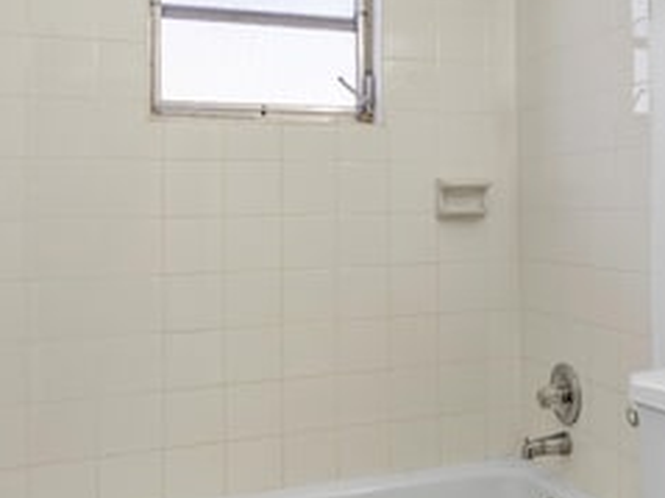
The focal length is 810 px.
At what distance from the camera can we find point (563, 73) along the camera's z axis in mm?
2133

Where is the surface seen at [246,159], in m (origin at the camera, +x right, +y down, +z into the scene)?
(-0.21, -0.25, 2.32)

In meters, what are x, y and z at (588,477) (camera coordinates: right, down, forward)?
(0.67, 0.60, 2.04)

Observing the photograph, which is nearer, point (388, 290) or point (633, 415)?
point (633, 415)

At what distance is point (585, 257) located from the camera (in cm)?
205

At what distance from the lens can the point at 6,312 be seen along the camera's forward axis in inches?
87.8

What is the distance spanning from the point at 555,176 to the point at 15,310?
1413 millimetres

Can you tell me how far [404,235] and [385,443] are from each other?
614mm

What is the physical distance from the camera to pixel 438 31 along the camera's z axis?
2400 millimetres

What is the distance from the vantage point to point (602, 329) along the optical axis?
6.51 ft

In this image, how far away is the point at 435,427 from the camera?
2447mm

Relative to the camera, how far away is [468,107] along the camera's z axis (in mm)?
2425

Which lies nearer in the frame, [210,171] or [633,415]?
[633,415]

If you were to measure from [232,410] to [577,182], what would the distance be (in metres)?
1.12

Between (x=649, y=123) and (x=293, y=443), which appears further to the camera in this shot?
(x=293, y=443)

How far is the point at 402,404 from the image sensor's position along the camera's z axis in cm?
243

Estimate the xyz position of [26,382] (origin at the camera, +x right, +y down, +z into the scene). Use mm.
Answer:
(-715, 324, 2245)

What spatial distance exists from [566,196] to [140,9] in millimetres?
1224

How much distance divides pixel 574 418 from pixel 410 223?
29.1 inches

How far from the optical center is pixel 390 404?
95.3 inches

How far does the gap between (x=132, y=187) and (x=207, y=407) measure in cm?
61
